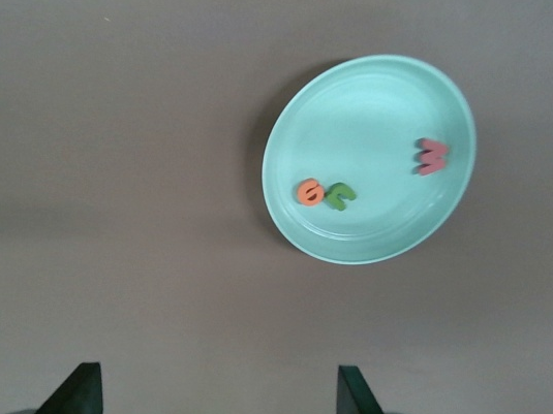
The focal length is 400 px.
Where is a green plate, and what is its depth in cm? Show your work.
Position in the image: (371, 114)
Endpoints: (288, 240), (448, 79)
Apparent size = sqrt((448 - 288)^2 + (240 - 79)^2) = 227 px
Actual size: about 19.9 cm
Distance = focal length * actual size / apparent size = 400 * 19.9 / 227 = 35.1 cm
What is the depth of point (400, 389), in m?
0.538
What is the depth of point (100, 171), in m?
0.374
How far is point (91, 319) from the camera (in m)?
0.448
